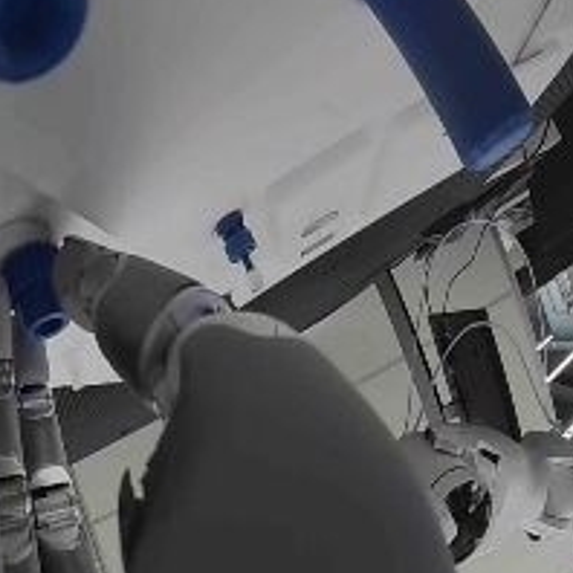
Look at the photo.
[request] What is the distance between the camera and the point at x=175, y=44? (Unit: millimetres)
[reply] 79 mm
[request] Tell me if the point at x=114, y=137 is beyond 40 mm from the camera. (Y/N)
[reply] Y
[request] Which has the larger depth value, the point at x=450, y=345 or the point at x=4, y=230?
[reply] the point at x=450, y=345
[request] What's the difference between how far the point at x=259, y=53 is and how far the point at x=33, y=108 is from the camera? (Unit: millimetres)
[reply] 32 mm
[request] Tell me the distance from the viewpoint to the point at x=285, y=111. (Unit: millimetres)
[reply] 134 mm
